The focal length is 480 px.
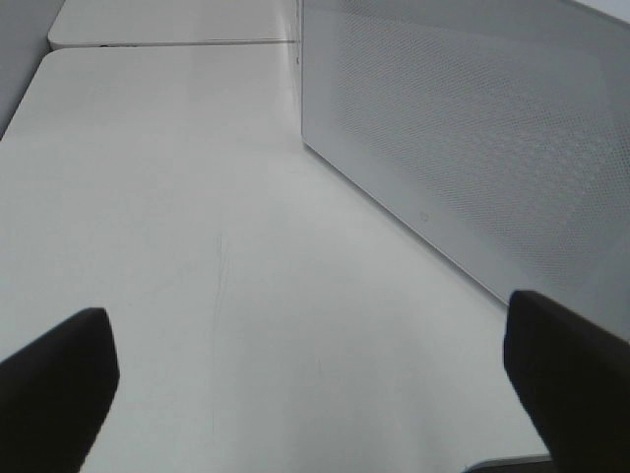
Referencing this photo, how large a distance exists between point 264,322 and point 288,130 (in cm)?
25.6

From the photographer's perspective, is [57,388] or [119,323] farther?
[119,323]

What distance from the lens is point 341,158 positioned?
515 millimetres

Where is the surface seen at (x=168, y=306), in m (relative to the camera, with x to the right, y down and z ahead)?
(-0.126, 0.080, 0.424)

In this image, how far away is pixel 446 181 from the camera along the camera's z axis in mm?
403

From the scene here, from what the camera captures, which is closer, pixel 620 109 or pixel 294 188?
pixel 620 109

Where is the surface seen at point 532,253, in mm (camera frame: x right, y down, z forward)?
(163, 29, 365)

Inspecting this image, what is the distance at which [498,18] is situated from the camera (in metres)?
0.299

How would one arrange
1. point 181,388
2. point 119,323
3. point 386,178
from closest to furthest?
point 181,388 < point 119,323 < point 386,178

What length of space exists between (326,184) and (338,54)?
0.141 metres

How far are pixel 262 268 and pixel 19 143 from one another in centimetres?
33.6

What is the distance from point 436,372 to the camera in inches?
15.25

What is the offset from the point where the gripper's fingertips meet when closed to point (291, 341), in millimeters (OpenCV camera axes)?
(-18, 73, 283)

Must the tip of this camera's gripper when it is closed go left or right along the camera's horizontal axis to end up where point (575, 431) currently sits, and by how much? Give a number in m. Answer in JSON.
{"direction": "right", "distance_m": 0.051}

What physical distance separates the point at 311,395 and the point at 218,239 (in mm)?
176

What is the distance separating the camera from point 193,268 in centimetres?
45.1

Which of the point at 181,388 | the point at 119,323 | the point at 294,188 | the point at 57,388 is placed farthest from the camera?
the point at 294,188

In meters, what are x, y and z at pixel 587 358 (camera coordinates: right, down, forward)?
(0.050, 0.026, 0.090)

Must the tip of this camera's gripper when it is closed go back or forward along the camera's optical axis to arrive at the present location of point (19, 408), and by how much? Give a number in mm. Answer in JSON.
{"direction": "back", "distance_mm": 37}

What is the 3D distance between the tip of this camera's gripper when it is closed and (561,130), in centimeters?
25.0

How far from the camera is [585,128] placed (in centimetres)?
28.8

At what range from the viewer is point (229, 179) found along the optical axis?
52.7 cm

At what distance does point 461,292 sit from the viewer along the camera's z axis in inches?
17.20

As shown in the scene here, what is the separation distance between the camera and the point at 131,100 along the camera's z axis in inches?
24.35

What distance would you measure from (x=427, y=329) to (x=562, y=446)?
0.319 metres

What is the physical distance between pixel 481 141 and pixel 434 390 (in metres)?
0.193

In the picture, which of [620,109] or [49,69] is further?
[49,69]
